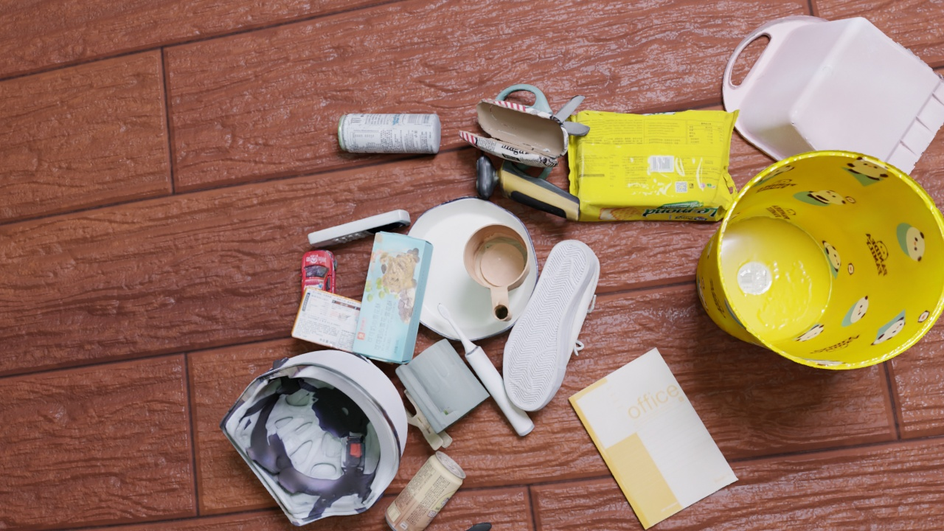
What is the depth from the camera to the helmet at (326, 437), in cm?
92.3
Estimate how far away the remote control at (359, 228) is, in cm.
100.3
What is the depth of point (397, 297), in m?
0.92
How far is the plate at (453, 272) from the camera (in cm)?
98.2
